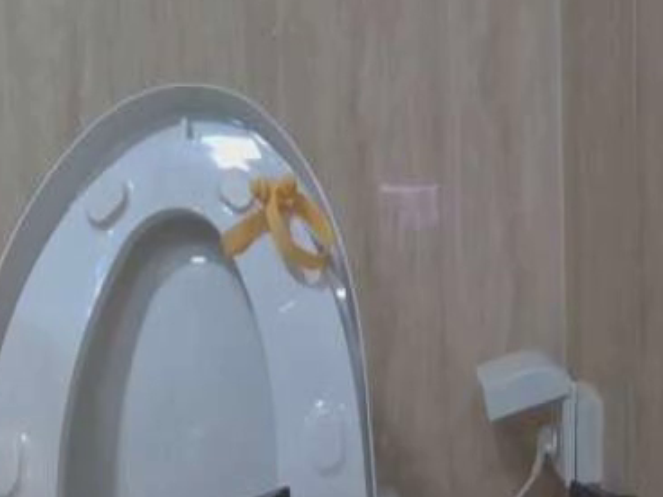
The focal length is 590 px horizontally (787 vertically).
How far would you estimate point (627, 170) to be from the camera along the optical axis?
62.7 centimetres

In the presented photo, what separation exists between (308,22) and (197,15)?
159 millimetres

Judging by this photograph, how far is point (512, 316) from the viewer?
2.835ft

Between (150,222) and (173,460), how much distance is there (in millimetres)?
182

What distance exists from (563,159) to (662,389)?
0.367 meters

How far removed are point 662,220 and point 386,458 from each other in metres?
0.488

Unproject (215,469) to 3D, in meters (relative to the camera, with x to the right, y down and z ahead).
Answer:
(-0.117, 0.169, 0.601)

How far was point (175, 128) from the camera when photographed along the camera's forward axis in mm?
652

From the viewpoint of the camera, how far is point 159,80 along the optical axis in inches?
35.43

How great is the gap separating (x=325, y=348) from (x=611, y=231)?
0.377m

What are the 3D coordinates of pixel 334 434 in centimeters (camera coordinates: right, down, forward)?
(0.3, 12.7, 52.7)

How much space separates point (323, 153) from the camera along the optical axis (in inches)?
34.94

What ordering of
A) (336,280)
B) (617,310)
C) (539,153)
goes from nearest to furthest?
(336,280) < (617,310) < (539,153)

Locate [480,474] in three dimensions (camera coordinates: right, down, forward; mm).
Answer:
(229, 261, 861)

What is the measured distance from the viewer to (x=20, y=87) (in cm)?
91.8

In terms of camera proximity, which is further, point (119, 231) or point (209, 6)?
point (209, 6)

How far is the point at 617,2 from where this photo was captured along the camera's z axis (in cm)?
65.3

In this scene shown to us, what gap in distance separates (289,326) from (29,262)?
0.269 metres

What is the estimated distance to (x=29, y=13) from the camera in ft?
2.998

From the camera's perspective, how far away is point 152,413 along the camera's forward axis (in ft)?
2.027

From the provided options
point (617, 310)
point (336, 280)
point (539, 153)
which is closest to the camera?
point (336, 280)

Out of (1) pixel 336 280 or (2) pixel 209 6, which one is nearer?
(1) pixel 336 280

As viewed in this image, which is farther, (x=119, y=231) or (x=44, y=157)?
(x=44, y=157)
